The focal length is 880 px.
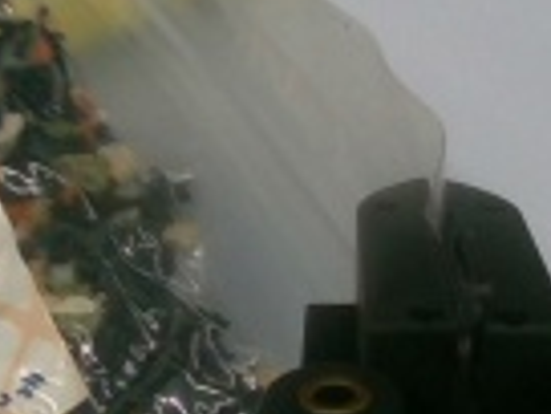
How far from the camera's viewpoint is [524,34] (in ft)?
1.041

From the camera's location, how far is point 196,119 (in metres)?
0.278

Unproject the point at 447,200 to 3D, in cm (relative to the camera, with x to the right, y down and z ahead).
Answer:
(2.2, -0.1, 10.9)

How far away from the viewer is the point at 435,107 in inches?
11.77

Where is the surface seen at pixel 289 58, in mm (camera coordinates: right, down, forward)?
(5, -50, 298)

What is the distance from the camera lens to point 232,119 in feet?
0.915

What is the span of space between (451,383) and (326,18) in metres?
0.248

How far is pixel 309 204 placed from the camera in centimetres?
26.8

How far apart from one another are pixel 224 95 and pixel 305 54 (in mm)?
35

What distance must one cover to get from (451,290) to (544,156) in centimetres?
22.2

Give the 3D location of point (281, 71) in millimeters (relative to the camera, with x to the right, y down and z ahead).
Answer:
(3, -45, 294)

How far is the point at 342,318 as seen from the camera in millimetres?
90

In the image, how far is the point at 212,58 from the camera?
11.52 inches

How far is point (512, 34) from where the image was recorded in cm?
31.7

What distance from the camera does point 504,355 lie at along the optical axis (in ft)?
0.252
